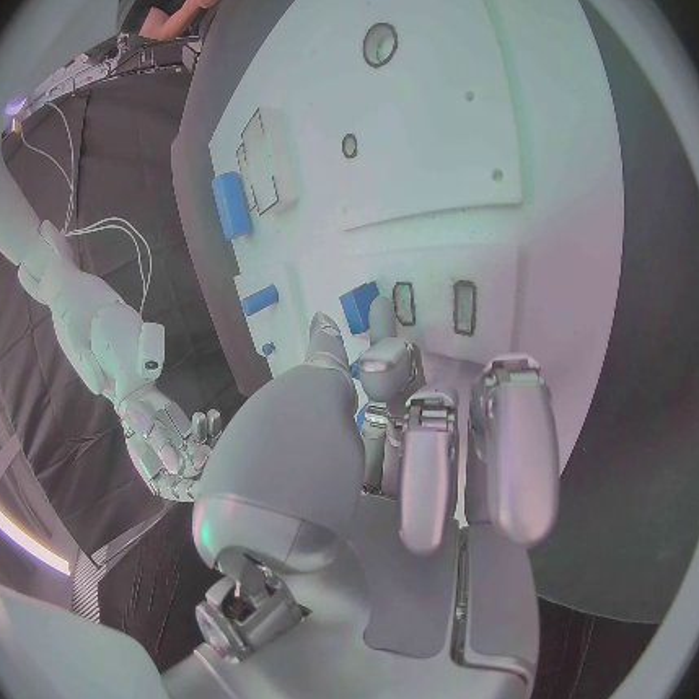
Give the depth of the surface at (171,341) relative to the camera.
858 mm.
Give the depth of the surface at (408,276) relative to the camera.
125 mm.
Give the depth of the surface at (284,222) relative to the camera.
191 mm.
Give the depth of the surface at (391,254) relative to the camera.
128 mm.
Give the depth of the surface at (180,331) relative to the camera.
890 mm.
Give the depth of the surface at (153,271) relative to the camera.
753 mm.
